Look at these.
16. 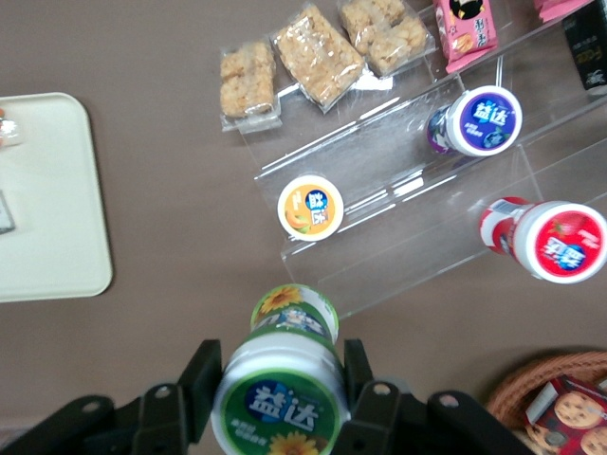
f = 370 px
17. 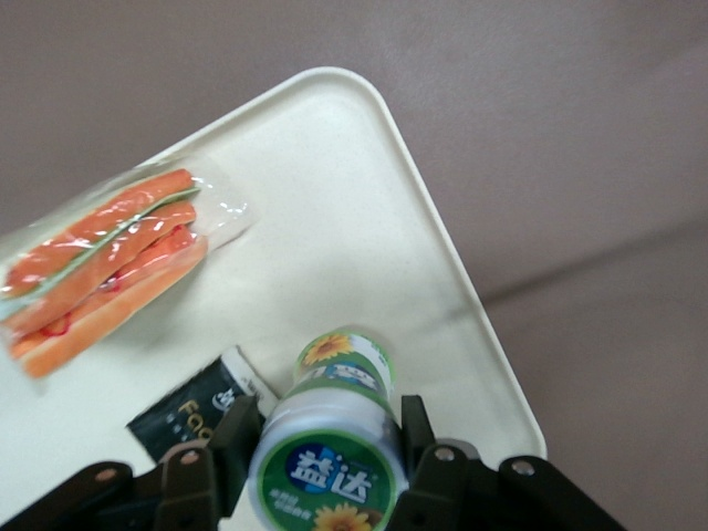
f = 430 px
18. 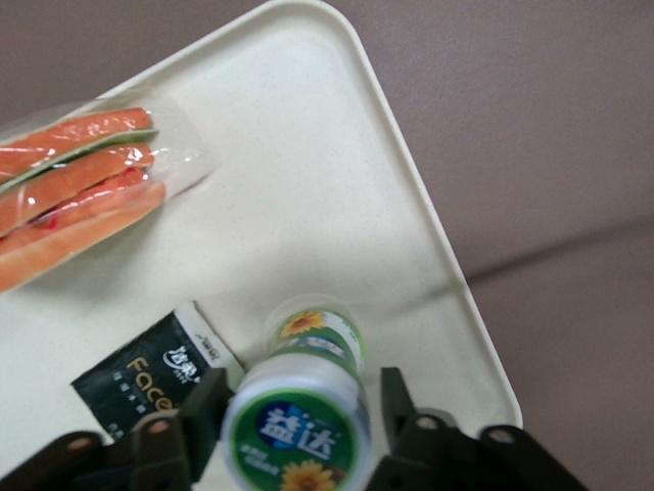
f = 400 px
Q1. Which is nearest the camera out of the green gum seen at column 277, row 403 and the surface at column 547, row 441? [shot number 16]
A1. The green gum seen at column 277, row 403.

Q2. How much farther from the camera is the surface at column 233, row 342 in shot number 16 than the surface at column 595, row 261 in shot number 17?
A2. 27.2 cm.

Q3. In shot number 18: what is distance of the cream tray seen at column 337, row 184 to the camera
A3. 20.5 cm.

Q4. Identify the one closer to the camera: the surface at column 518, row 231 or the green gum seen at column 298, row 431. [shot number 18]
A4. The green gum seen at column 298, row 431.

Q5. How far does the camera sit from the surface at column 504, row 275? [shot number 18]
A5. 20.7 cm.

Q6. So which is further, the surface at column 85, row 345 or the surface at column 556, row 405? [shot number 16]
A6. The surface at column 85, row 345.

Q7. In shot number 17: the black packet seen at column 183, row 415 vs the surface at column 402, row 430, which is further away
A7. The black packet seen at column 183, row 415.

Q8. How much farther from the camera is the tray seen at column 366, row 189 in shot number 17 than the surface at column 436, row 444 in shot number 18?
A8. 14.0 cm.

